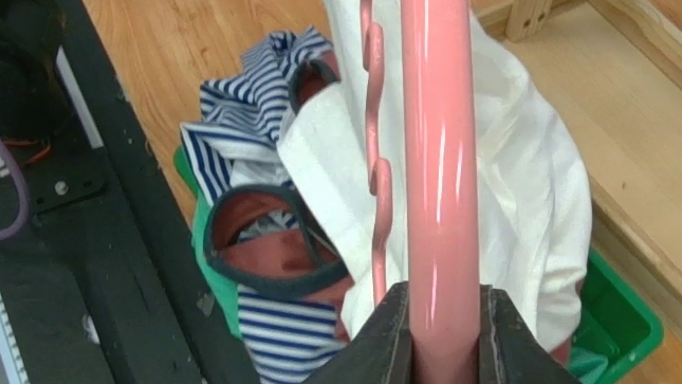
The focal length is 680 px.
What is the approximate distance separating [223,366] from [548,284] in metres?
0.287

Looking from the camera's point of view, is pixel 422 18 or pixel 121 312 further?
pixel 121 312

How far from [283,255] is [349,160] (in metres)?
0.088

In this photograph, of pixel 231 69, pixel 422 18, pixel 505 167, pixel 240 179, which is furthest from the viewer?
pixel 231 69

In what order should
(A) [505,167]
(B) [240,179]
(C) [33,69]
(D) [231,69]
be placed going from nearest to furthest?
1. (A) [505,167]
2. (B) [240,179]
3. (C) [33,69]
4. (D) [231,69]

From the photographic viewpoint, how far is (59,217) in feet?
2.086

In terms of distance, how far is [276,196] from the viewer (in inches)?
19.07

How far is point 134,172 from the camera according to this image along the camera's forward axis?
67.0 centimetres

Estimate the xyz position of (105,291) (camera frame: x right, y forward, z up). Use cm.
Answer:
(-19.3, 60.0, -8.4)

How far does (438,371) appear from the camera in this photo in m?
0.109

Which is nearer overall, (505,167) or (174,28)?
(505,167)

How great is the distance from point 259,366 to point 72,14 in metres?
0.487

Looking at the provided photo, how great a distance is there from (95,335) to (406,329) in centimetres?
51.7

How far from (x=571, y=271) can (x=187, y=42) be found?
1.635 feet

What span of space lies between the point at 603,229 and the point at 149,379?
406 mm

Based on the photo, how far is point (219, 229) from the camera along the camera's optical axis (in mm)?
488

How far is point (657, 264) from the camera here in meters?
0.559

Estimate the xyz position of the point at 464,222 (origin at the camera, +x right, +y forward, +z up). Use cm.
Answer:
(2.1, 11.4, -0.5)

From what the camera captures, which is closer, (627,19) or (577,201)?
(577,201)

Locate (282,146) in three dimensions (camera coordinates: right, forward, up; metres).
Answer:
(-0.035, 0.446, 0.029)

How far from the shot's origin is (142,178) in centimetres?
66.8

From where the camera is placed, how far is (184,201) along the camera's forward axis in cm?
65.3

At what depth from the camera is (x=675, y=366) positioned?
557 mm
